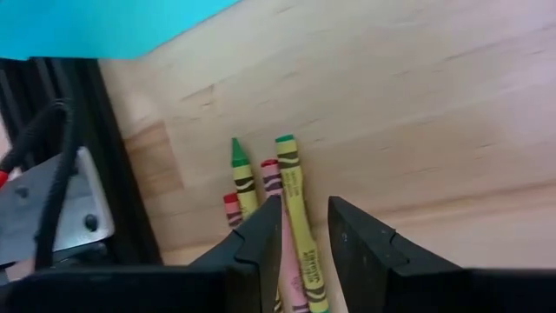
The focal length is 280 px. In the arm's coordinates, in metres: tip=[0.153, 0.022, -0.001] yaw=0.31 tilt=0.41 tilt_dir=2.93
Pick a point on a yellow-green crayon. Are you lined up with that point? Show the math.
Yellow-green crayon: at (294, 196)
Going straight down, the gripper lands at: (315, 197)
Error right in the picture: about -0.008 m
Error up in the picture: about 0.001 m
Picture right, in the arm's axes = (cos(yaw), sin(yaw)) = (cos(0.31), sin(0.31)) = (0.952, 0.305)
Picture up, in the arm's axes = (-sin(yaw), cos(yaw)) = (-0.305, 0.952)
Move = error right * picture right + error up * picture up = -0.008 * (0.952, 0.305) + 0.001 * (-0.305, 0.952) = (-0.008, -0.001) m
Target = tip + move = (0.153, 0.022) + (-0.008, -0.001) = (0.145, 0.021) m
Distance to move = sqrt((-0.008)^2 + (-0.001)^2) = 0.008 m
Lined up (within 0.02 m)? 0.008 < 0.02, so yes
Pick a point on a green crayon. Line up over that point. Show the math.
Green crayon: at (239, 174)
Going straight down, the gripper lands at: (315, 197)
Error right in the picture: about -0.035 m
Error up in the picture: about 0.009 m
Picture right, in the arm's axes = (cos(yaw), sin(yaw)) = (cos(0.31), sin(0.31)) = (0.952, 0.305)
Picture up, in the arm's axes = (-sin(yaw), cos(yaw)) = (-0.305, 0.952)
Move = error right * picture right + error up * picture up = -0.035 * (0.952, 0.305) + 0.009 * (-0.305, 0.952) = (-0.036, -0.002) m
Target = tip + move = (0.153, 0.022) + (-0.036, -0.002) = (0.117, 0.020) m
Distance to move = sqrt((-0.036)^2 + (-0.002)^2) = 0.036 m
Lined up already (within 0.02 m)? 0.036 >= 0.02, so no
